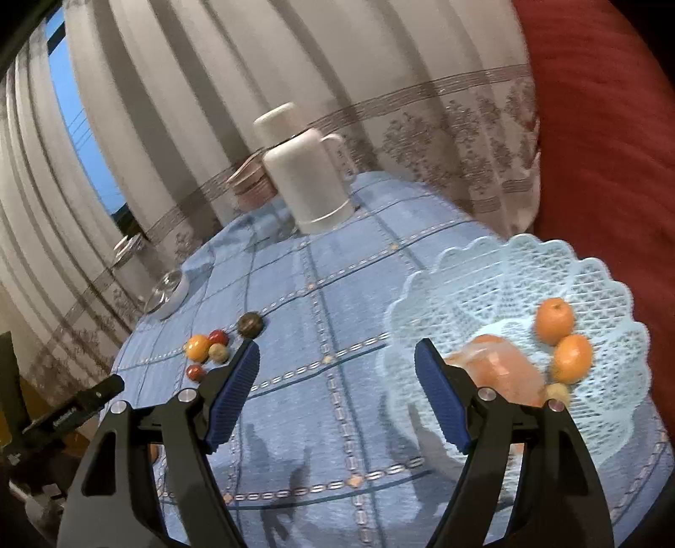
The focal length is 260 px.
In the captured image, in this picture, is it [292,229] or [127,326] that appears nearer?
[292,229]

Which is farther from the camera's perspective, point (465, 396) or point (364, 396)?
point (364, 396)

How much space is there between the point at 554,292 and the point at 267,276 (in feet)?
1.35

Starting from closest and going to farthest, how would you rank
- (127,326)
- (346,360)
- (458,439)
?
1. (458,439)
2. (346,360)
3. (127,326)

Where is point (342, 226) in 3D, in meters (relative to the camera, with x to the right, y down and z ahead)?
(0.015, -0.088, 0.455)

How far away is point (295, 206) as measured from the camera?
47.1cm

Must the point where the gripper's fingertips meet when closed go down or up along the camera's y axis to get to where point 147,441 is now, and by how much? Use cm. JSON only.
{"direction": "down", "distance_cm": 2.0}

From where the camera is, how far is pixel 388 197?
475mm

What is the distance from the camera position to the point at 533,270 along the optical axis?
192 millimetres

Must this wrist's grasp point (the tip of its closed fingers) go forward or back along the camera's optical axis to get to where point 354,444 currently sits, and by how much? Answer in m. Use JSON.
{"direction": "forward", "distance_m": 0.050}

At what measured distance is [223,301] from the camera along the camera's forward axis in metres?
0.44

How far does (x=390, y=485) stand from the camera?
0.14m

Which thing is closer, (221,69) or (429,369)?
(429,369)

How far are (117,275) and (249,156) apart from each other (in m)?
0.48

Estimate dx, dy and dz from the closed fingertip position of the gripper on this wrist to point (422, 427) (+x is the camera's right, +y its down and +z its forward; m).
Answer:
(0.054, 0.059, 0.008)

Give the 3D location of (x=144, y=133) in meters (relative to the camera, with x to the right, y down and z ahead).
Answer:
(-0.524, -0.393, 0.490)

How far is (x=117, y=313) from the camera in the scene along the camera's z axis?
2.228 ft

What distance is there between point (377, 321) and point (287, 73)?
1.959 feet

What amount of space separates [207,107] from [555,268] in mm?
760

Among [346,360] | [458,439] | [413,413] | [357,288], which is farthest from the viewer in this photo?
[357,288]

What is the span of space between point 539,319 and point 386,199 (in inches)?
14.27

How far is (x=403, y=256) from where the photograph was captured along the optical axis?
329 millimetres

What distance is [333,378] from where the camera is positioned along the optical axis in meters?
0.24

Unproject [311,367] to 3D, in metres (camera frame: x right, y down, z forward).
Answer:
(-0.024, 0.095, 0.260)

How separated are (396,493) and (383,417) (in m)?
0.07

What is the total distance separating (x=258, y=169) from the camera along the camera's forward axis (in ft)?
1.45

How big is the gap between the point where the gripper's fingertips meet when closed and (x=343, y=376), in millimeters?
121
